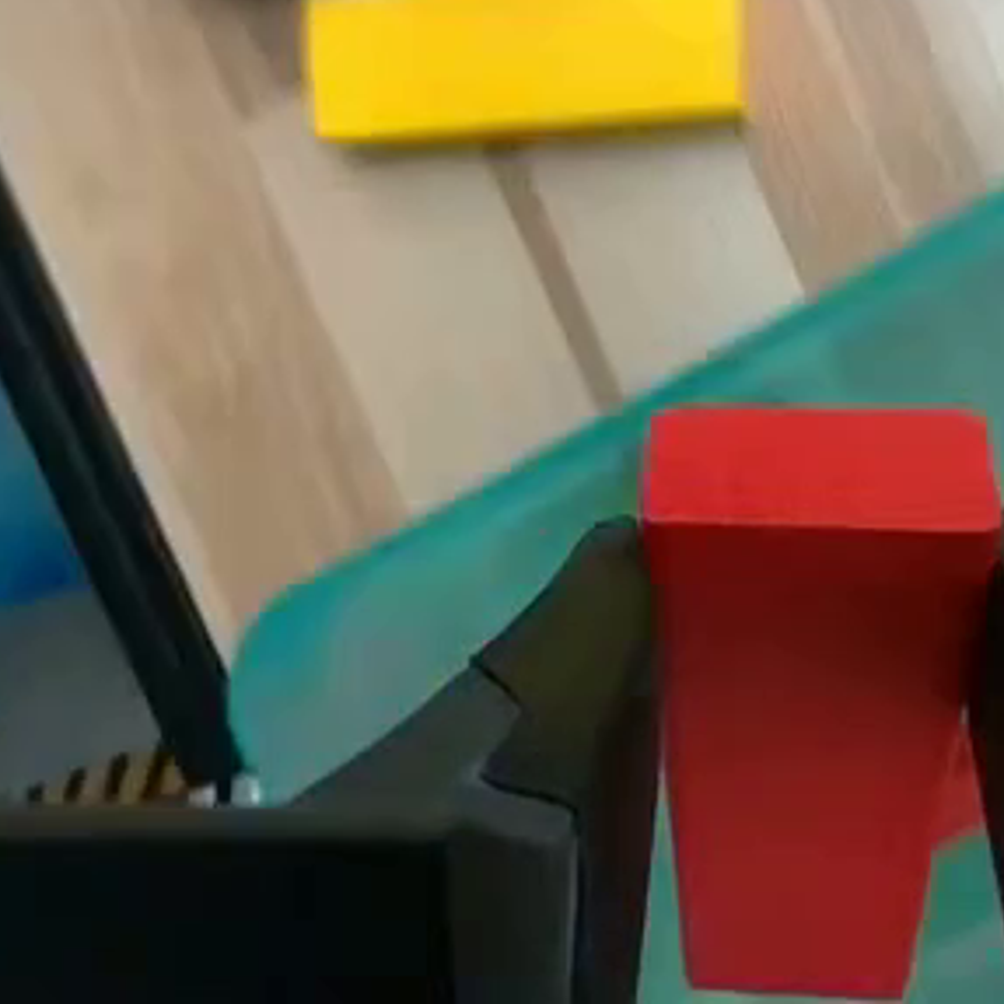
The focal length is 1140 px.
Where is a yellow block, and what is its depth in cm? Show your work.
Location: (592, 47)
Opposite edges: (310, 79), (738, 33)
Apparent span = √((738 − 310)² + (79 − 33)²) = 430 px
Real span ≈ 7.4 cm
Depth = focal length × real span / apparent span = 1140 × 7.4 / 430 = 19.6 cm
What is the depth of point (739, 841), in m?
0.118
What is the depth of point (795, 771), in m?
0.109
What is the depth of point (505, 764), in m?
0.064
